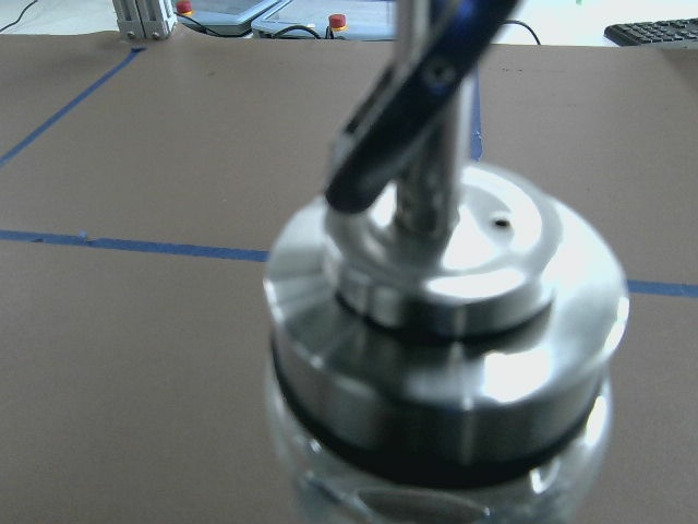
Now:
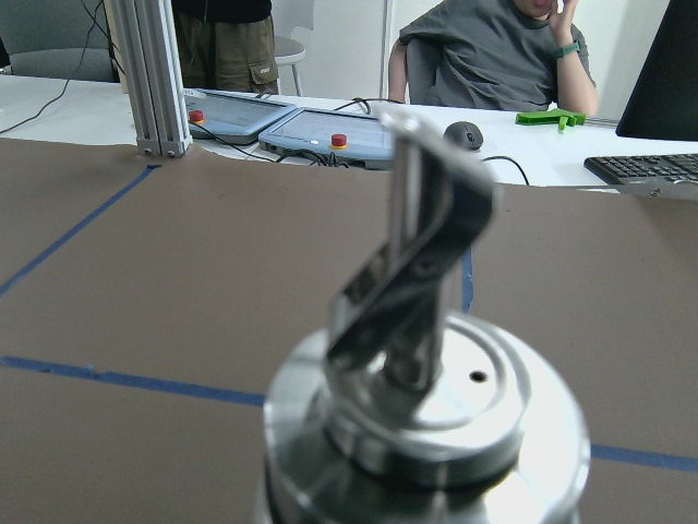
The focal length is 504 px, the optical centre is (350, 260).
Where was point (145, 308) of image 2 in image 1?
[137, 180]
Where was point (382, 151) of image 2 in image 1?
[384, 30]
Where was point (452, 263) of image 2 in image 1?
moved
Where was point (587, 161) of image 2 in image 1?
[608, 29]
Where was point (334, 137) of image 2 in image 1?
[331, 17]
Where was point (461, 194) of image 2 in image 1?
moved
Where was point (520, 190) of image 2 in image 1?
[532, 50]
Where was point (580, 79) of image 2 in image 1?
out of view
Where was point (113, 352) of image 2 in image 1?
[107, 220]
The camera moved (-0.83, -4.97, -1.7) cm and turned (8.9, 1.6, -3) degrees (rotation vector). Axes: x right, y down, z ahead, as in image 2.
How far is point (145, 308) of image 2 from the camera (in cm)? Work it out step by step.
Match in image 1: (137, 180)
Lens distortion: small
Corrected for the turn = (137, 180) rotated by (-8.9, -1.6, 3) degrees = (126, 247)
Disparity in y = 247 − 308 = -61 px
Pixels from centre = 247 − 260 = -13 px
Depth = (focal length × move down − pixels from centre × move ahead) / disparity = (504 × (-4.97) − (-13) × (-1.7)) / (-61) = (-2504.88 − 22.1) / (-61) = -2526.98 / (-61) = 41.4 cm
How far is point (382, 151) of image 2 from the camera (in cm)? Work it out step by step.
Match in image 1: (384, 30)
Lens distortion: small
Corrected for the turn = (384, 30) rotated by (-8.9, -1.6, 3) degrees = (378, 121)
Disparity in y = 121 − 151 = -30 px
Pixels from centre = 121 − 260 = -139 px
Depth = (focal length × move down − pixels from centre × move ahead) / disparity = (504 × (-4.97) − (-139) × (-1.7)) / (-30) = (-2504.88 − 236.3) / (-30) = -2741.18 / (-30) = 91.4 cm
